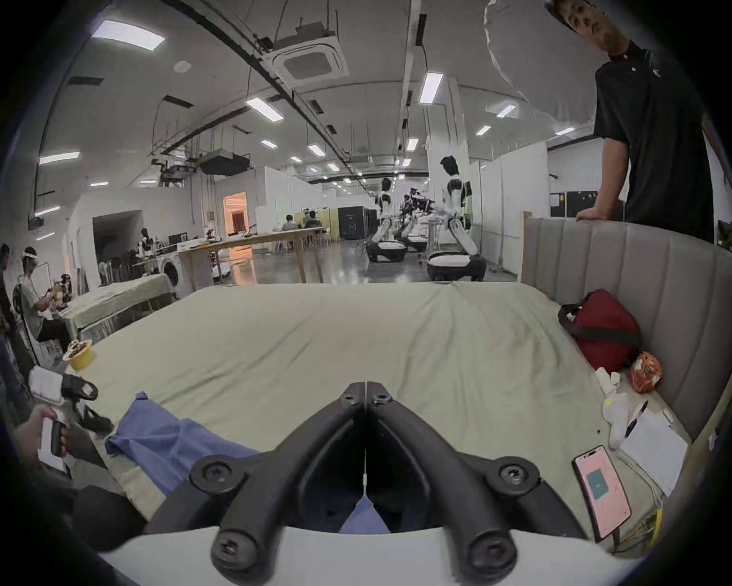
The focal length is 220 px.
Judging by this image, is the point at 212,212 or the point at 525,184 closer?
the point at 525,184

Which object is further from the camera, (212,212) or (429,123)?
(212,212)

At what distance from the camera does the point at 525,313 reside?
62.0cm

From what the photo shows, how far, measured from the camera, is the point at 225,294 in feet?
3.564

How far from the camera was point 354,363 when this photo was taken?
1.561ft

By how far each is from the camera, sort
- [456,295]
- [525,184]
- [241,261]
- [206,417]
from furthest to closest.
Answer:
[241,261]
[525,184]
[456,295]
[206,417]

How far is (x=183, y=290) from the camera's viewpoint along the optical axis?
7.098 feet

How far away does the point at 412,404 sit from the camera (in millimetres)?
345

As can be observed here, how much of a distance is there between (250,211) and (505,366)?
7948mm

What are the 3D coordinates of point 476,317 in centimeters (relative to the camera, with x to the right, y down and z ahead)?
(36.1, 7.9, 64.4)

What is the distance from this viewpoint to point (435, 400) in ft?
1.140

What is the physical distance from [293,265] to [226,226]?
4355 millimetres

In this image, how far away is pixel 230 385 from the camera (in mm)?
391

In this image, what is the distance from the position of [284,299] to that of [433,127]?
20.400 ft

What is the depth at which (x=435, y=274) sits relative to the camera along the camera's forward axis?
8.027ft

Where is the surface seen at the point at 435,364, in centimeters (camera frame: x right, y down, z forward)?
(15.4, 15.7, 44.5)

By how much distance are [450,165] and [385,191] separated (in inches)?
64.84

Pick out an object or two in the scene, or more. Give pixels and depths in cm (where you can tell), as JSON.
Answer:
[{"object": "grey headboard", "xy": [634, 270]}, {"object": "green bed", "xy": [356, 336], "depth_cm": 59.3}, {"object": "phone", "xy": [601, 495]}, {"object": "red bag", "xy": [601, 333]}, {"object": "person", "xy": [654, 139]}, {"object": "blue short-sleeved shirt", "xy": [167, 437]}]
